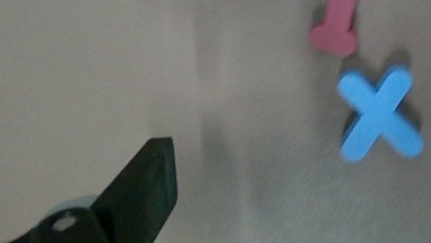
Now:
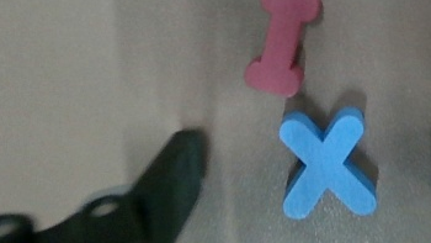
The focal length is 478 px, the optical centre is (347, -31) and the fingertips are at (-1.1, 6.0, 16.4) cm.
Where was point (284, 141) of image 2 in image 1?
[341, 95]
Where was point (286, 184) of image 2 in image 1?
[342, 132]
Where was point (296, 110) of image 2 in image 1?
[351, 68]
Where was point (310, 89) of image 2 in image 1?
[364, 49]
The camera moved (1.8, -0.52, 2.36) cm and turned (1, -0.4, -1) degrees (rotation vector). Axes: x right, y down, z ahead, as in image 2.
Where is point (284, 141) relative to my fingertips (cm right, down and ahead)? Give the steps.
Same point in image 1: (341, 95)
Lens distortion: small
Without the rotation = (341, 95) rotated by (-1, 0.4, 1) degrees = (342, 104)
Disparity in x = 342 - 284 = 58 px
Pixels from centre = 342 - 347 = -5 px
Depth = (focal length * move right - pixels from centre * move ahead) / disparity = (478 * 1.8 - (-5) * 2.36) / 58 = (860.4 - (-11.8)) / 58 = 872.2 / 58 = 15.0 cm
Right of the camera = (x - centre x) * depth / focal length = (284 - 347) * 15.0 / 478 = -2.0 cm
Down from the camera = (y - centre y) * depth / focal length = (141 - (-31)) * 15.0 / 478 = 5.4 cm
From the fingertips = (right, down, depth) - fingertips = (-2.0, 5.4, 15.0) - (-1.1, 6.0, 16.4) = (-0.9, -0.6, -1.4) cm
Would closing now pinch that exact spot? yes
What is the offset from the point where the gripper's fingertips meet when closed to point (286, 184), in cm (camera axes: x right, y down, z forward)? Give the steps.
Same point in image 1: (342, 132)
Lens distortion: small
Without the rotation = (342, 132) rotated by (-1, 0.4, 1) degrees = (342, 141)
Disparity in x = 342 - 286 = 56 px
Pixels from centre = 342 - 347 = -5 px
Depth = (focal length * move right - pixels from centre * move ahead) / disparity = (478 * 1.8 - (-5) * 2.36) / 56 = (860.4 - (-11.8)) / 56 = 872.2 / 56 = 15.6 cm
Right of the camera = (x - centre x) * depth / focal length = (286 - 347) * 15.6 / 478 = -2.0 cm
Down from the camera = (y - centre y) * depth / focal length = (184 - (-31)) * 15.6 / 478 = 7.0 cm
From the fingertips = (right, down, depth) - fingertips = (-2.0, 7.0, 15.6) - (-1.1, 6.0, 16.4) = (-0.9, 1.0, -0.8) cm
Would closing now pinch that exact spot? yes
